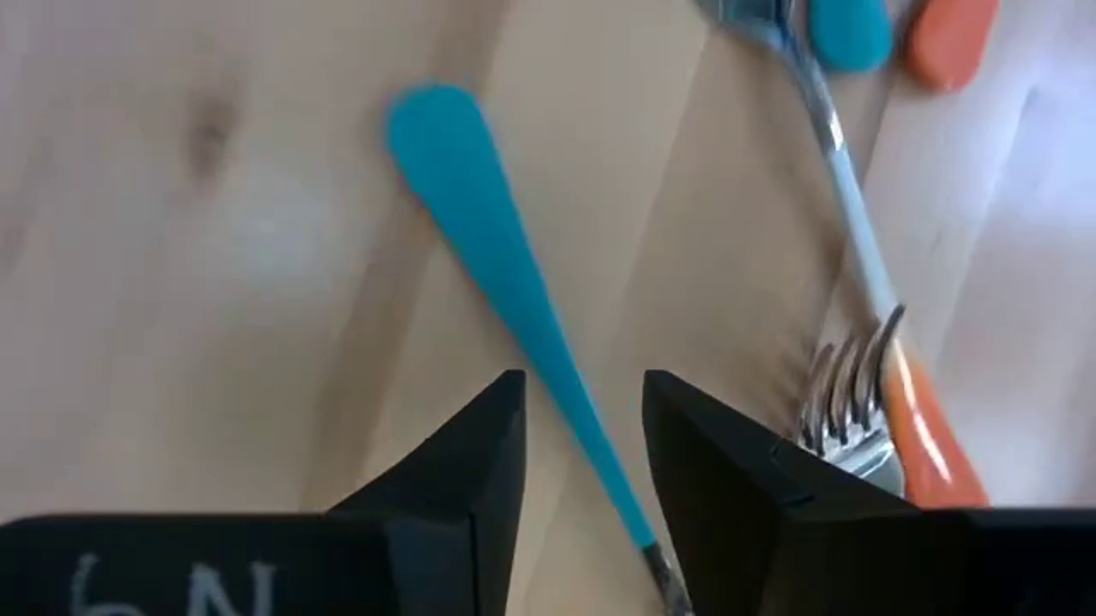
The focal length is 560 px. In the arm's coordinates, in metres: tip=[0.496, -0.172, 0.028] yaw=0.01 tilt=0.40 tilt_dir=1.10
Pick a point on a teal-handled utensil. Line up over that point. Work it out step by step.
Teal-handled utensil: at (516, 308)
Spot straight below the gripper: (575, 387)
Error right in the picture ~ -0.014 m
Error up in the picture ~ 0.018 m
Picture right, in the arm's axes = (cos(yaw), sin(yaw)) = (cos(0.01), sin(0.01)) = (1.000, 0.010)
Picture up, in the arm's axes = (-sin(yaw), cos(yaw)) = (-0.010, 1.000)
Move = error right * picture right + error up * picture up = -0.014 * (1.000, 0.010) + 0.018 * (-0.010, 1.000) = (-0.014, 0.018) m
Goal = tip + move = (0.496, -0.172) + (-0.014, 0.018) = (0.482, -0.154) m
Distance to move = sqrt((-0.014)**2 + 0.018**2) = 0.023 m
Lined up before the move (within 0.02 m)? 0.023 >= 0.02, so no
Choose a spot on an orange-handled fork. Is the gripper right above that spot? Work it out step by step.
Orange-handled fork: at (891, 420)
Spot straight below the gripper: (575, 387)
Error right in the picture ~ 0.084 m
Error up in the picture ~ -0.011 m
Picture right, in the arm's axes = (cos(yaw), sin(yaw)) = (cos(0.01), sin(0.01)) = (1.000, 0.010)
Picture up, in the arm's axes = (-sin(yaw), cos(yaw)) = (-0.010, 1.000)
Move = error right * picture right + error up * picture up = 0.084 * (1.000, 0.010) + (-0.011) * (-0.010, 1.000) = (0.084, -0.010) m
Goal = tip + move = (0.496, -0.172) + (0.084, -0.010) = (0.580, -0.182) m
Distance to move = sqrt(0.084**2 + (-0.010)**2) = 0.085 m
Lined up (within 0.02 m)? 0.085 >= 0.02, so no
